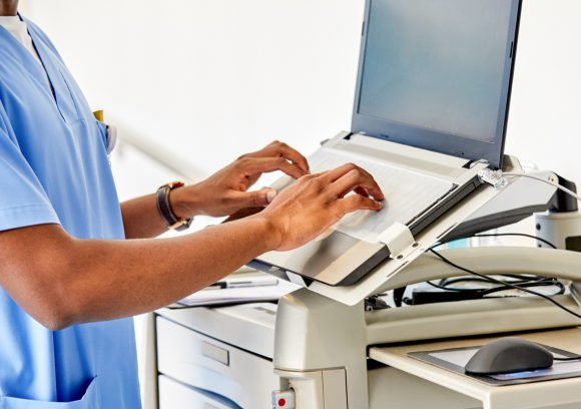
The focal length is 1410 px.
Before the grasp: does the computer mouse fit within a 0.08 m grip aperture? Yes.
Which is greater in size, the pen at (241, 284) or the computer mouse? The pen is bigger in reality.
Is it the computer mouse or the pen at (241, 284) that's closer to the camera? It's the computer mouse.
